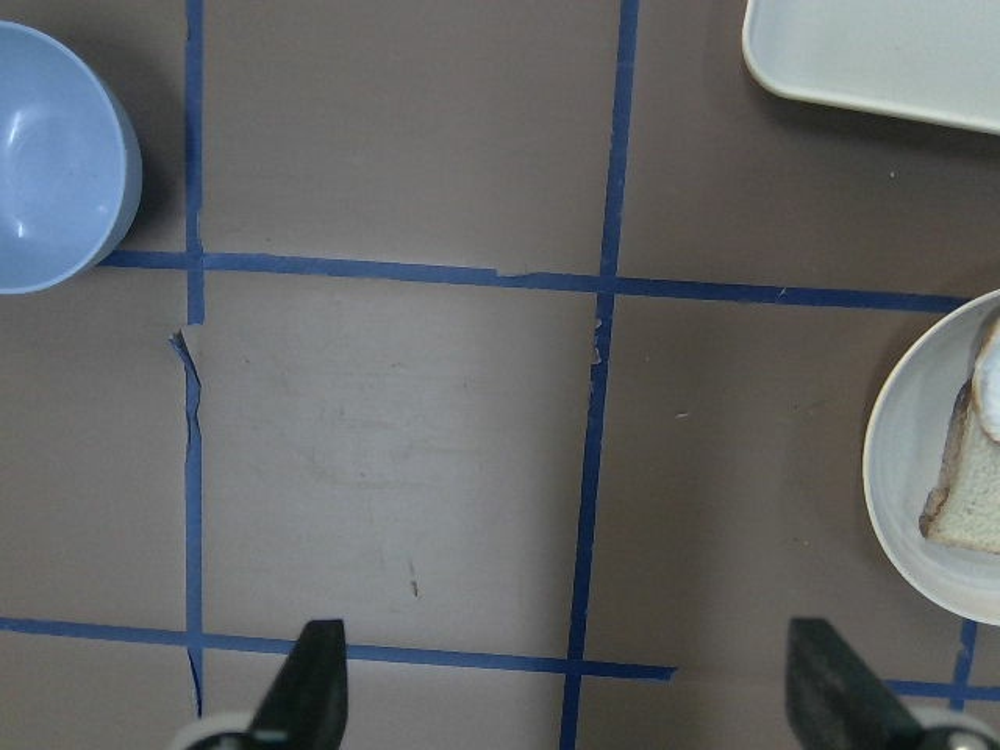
how much do we shift the wrist sideways to center the fingers on the bread located at [960, 516]
No need to be exact. Tell me briefly. Around 247 mm right.
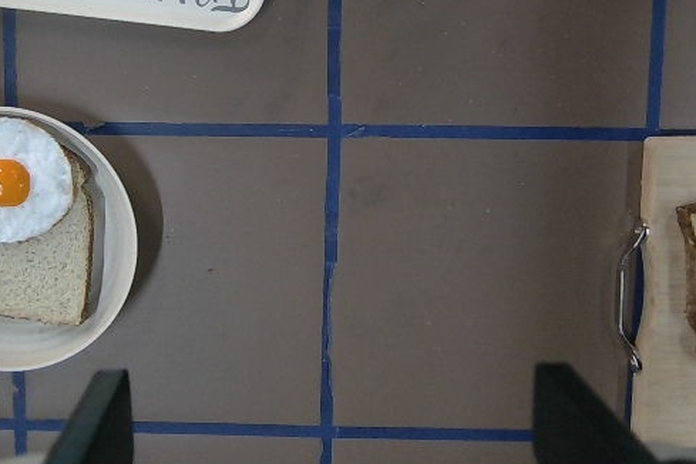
how much do we shift the wrist sideways to center the fingers on the egg-topped slice located at [12, 184]
No need to be exact. Tell me briefly. Around 205 mm left.
